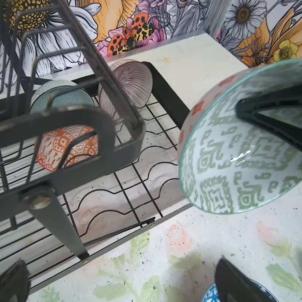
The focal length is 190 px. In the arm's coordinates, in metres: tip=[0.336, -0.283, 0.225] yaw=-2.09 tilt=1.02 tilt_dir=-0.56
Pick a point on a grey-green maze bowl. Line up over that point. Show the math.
Grey-green maze bowl: at (240, 153)
Going straight down, the gripper lands at: (111, 283)
Offset right in the image ≈ 0.119 m
Offset up in the image ≈ 0.099 m
Image right, in the arm's axes = (cos(yaw), sin(yaw)) = (cos(-2.09), sin(-2.09)) = (-0.496, -0.868)
Image up, in the arm's axes = (-sin(yaw), cos(yaw)) = (0.868, -0.496)
Move = offset right × image right + offset up × image up = 0.119 × (-0.496, -0.868) + 0.099 × (0.868, -0.496) = (0.027, -0.152) m
Target = tip + move = (0.336, -0.283) + (0.027, -0.152) = (0.363, -0.435) m
Length of the move = √(0.027² + (-0.152)²) = 0.154 m
Lined up before moving (within 0.02 m)? 0.154 ≥ 0.02, so no
